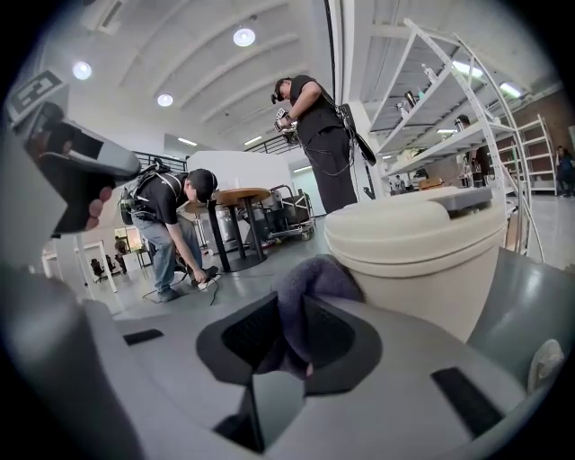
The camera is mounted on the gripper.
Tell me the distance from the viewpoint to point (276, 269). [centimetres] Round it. Looks like 112 cm.
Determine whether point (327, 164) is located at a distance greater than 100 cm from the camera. No.
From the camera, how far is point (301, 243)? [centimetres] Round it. 184 cm.
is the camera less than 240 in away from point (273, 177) Yes.
